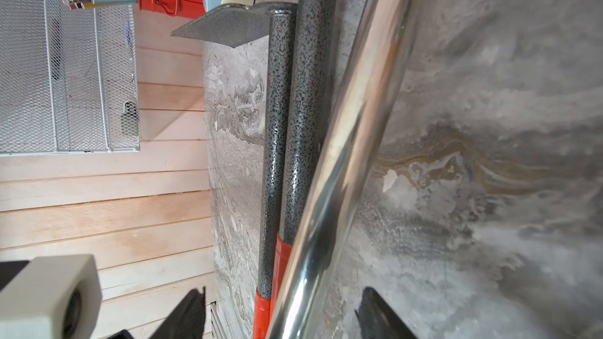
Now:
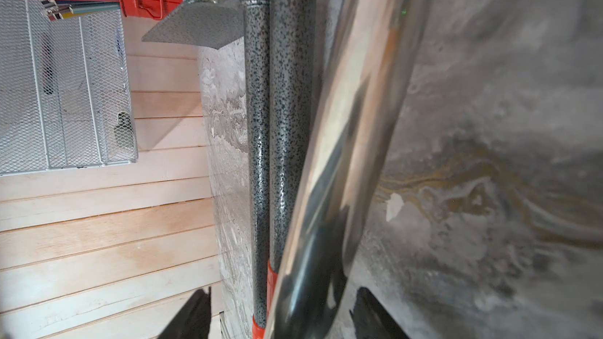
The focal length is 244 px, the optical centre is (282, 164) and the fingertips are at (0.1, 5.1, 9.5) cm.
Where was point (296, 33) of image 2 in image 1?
[318, 40]
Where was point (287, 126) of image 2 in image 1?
[305, 115]
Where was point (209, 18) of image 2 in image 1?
[236, 20]
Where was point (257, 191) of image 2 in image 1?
[271, 173]
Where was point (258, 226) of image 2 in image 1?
[269, 204]
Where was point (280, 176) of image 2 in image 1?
[295, 157]
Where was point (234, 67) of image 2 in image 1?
[245, 65]
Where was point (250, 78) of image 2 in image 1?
[272, 74]
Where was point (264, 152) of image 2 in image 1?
[280, 138]
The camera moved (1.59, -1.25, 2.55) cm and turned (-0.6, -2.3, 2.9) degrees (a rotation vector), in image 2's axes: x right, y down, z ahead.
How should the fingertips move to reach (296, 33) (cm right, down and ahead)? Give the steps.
In image 1: (318, 40)
Lens distortion: small
Without the rotation = (318, 40) rotated by (0.6, 2.3, -2.9) degrees = (322, 34)
Parallax in x = 322 − 296 = 26 px
Pixels from centre = 322 − 282 = 40 px
Depth = (focal length × move right − pixels from centre × move ahead) / parallax = (244 × 1.59 − 40 × 2.55) / 26 = (387.96 − 102) / 26 = 285.96 / 26 = 11.0 cm
Right of the camera ≈ 0.6 cm
Down from the camera ≈ -5.5 cm
From the fingertips = (right, down, depth) − fingertips = (0.6, -5.5, 11.0) − (0.1, 5.1, 9.5) = (0.5, -10.6, 1.5) cm
Between the fingers? no
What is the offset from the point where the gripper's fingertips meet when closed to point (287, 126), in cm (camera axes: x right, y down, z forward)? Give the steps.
In image 1: (305, 115)
Lens distortion: small
Without the rotation = (305, 115) rotated by (0.6, 2.3, -2.9) degrees = (312, 111)
Parallax in x = 312 − 287 = 25 px
Pixels from centre = 312 − 282 = 30 px
Depth = (focal length × move right − pixels from centre × move ahead) / parallax = (244 × 1.59 − 30 × 2.55) / 25 = (387.96 − 76.5) / 25 = 311.46 / 25 = 12.5 cm
Right of the camera ≈ 0.2 cm
Down from the camera ≈ -1.8 cm
From the fingertips = (right, down, depth) − fingertips = (0.2, -1.8, 12.5) − (0.1, 5.1, 9.5) = (0.1, -6.9, 3.0) cm
Between the fingers? no
